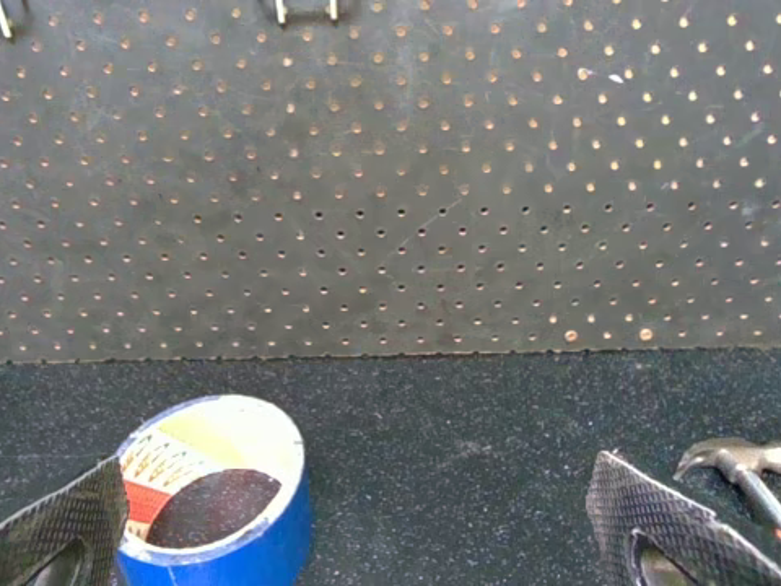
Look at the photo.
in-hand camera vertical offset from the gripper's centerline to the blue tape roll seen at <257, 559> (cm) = 11 down
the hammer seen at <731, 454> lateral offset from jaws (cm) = 18 to the right
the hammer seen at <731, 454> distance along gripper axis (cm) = 13
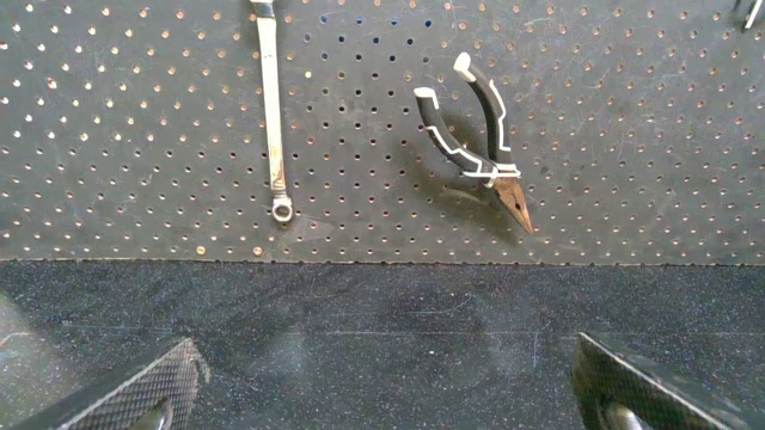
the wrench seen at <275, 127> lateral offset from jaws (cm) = 9 to the left
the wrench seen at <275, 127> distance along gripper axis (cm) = 23
